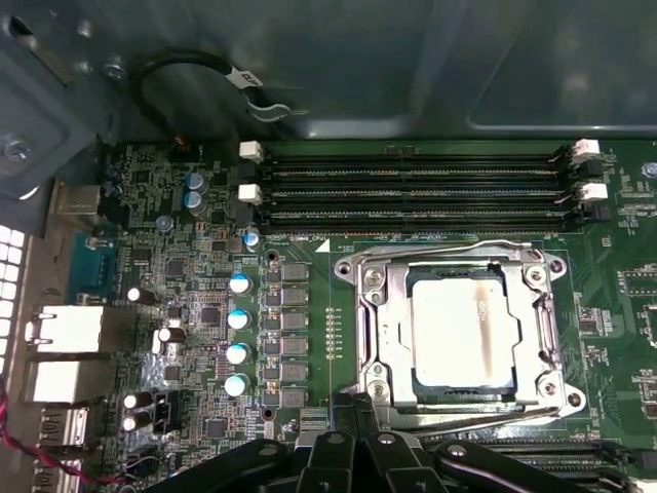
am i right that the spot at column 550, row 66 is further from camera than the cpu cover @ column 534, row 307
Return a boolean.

false

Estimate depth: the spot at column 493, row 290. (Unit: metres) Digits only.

0.170

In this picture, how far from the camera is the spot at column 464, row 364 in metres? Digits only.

0.163

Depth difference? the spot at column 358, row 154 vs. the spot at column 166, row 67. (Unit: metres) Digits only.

0.047

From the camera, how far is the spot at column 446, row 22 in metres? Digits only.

0.128

